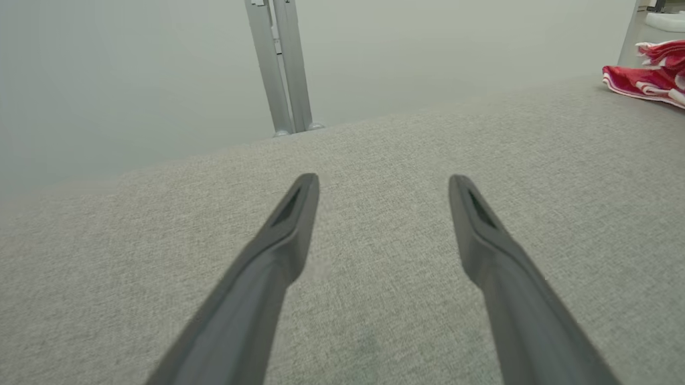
[request] Tell me how far it is between pixel x=228, y=156 and pixel x=517, y=339. (in meters) No need to be exact. Answer in a sentence.
[reply] The distance is about 0.30 m.
[request] How far is pixel x=438, y=72 from me, looking through this camera? (in meters) No need to be exact. Tell me briefly.
[reply] About 0.71 m.
[request] Camera-to-pixel x=272, y=128 range? (in meters) No need to be exact. Tell me briefly.
[reply] 0.66 m from the camera.
[request] Which is farther away in this picture, pixel x=228, y=156 or pixel x=69, y=334? Answer in a sentence.
[reply] It's pixel x=228, y=156.
[request] Along the viewing direction, how far away is pixel x=666, y=141? (in meters) No need to be exact. Tell me briefly.
[reply] 0.26 m from the camera.
[request] How far apart, point to point, are pixel x=272, y=128 and pixel x=438, y=72? (in meters) No need to be exact. Tell me briefly.
[reply] Somewhere around 0.39 m.
[request] If I'm looking through this camera, how far away is pixel x=606, y=128? (in meters) No need to be exact. Answer in a sentence.
[reply] Pixel x=606, y=128 sits about 0.29 m away.
[request] Let me know the depth of pixel x=517, y=339. (in meters) No need to be exact. Answer in a sentence.
[reply] Pixel x=517, y=339 sits about 0.06 m away.
